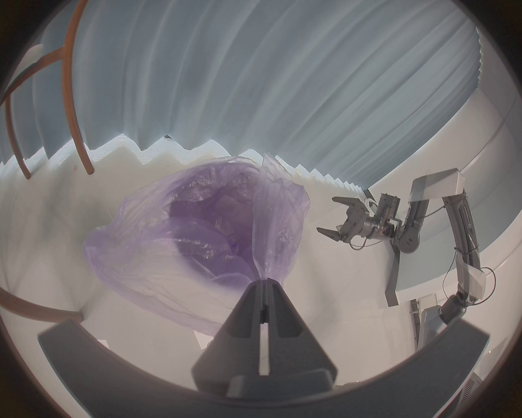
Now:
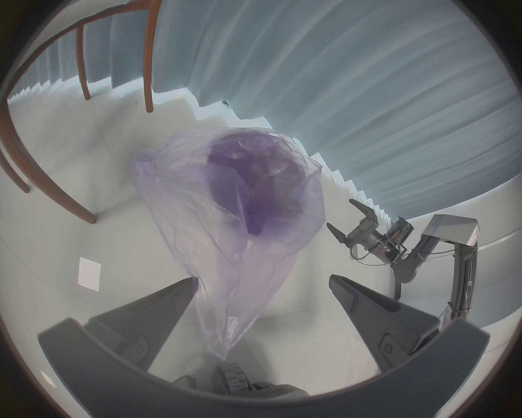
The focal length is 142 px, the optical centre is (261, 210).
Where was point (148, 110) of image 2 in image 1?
[89, 172]
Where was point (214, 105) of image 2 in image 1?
[156, 143]
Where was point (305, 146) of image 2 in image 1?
[262, 153]
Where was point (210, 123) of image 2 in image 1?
[158, 164]
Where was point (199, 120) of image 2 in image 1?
[145, 165]
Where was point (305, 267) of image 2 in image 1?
[308, 271]
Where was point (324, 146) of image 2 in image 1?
[281, 147]
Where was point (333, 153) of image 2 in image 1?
[290, 151]
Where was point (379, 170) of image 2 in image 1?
[338, 150]
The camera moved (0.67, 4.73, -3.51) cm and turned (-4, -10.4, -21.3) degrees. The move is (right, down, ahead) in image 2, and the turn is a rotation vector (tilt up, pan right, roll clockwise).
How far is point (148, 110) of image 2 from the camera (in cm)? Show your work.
In image 1: (89, 172)
Lens distortion: too large to triangulate
Depth by eye ≈ 37.3 cm
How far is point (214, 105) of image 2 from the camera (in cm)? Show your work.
In image 1: (156, 143)
Lens distortion: too large to triangulate
Depth by eye ≈ 53.6 cm
